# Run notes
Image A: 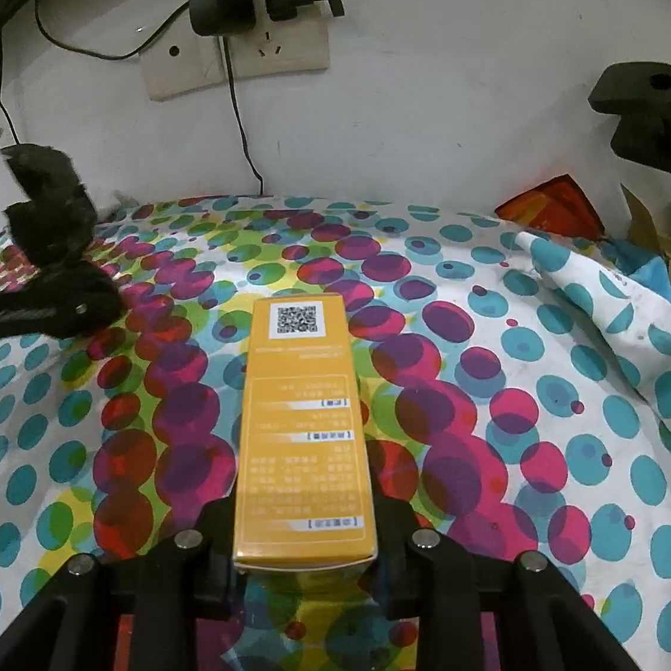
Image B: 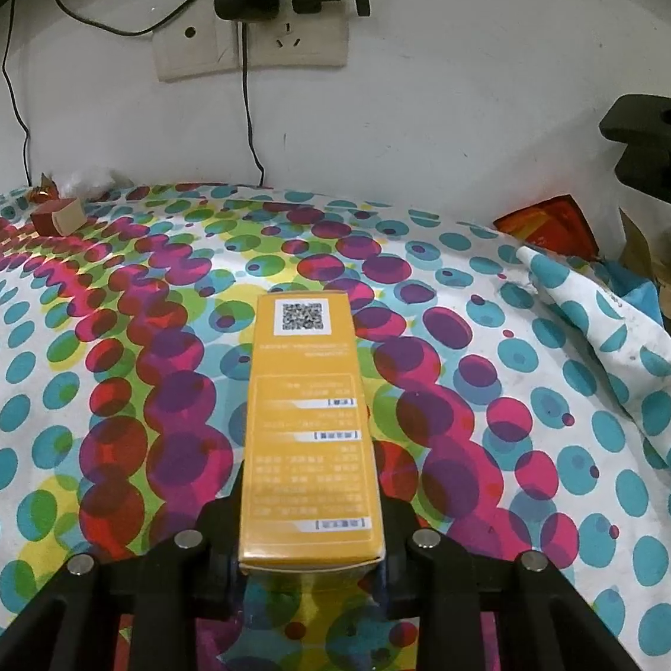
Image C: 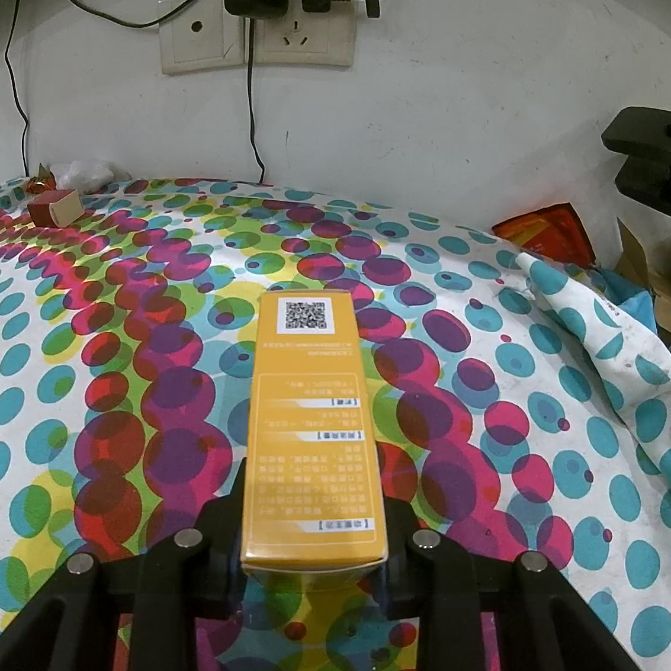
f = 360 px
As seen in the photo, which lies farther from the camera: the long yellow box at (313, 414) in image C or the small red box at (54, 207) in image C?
small red box
